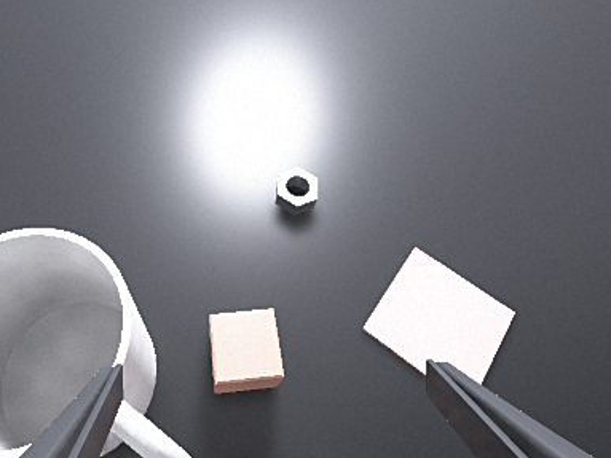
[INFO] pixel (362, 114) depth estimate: 36.3 centimeters
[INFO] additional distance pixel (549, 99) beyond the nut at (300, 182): 8.1 centimeters
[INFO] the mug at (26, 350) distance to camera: 24.4 centimeters
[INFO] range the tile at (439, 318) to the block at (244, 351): 12.3 centimeters
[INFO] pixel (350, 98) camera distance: 36.8 centimeters
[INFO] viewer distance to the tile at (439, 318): 29.9 centimeters
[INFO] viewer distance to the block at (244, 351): 23.8 centimeters
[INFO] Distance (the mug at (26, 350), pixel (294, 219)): 17.6 centimeters
